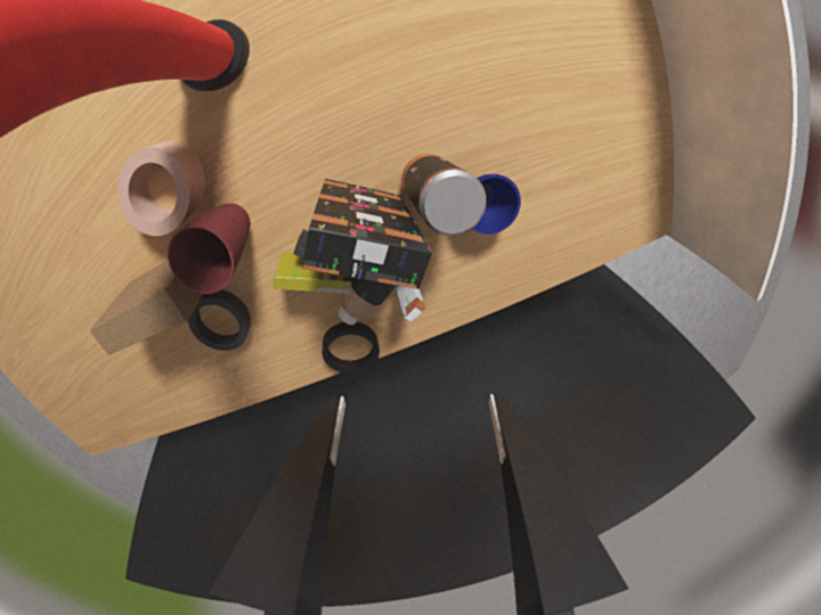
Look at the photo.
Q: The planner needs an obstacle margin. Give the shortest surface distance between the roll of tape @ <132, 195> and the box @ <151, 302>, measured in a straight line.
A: Approx. 4.1 cm.
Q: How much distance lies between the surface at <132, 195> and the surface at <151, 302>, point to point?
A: Approx. 14.7 cm.
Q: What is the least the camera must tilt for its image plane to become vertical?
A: Approx. 54 deg.
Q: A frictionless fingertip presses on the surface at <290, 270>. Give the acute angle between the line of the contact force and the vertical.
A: Approx. 90 deg.
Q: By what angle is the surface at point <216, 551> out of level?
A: Approx. 90 deg.
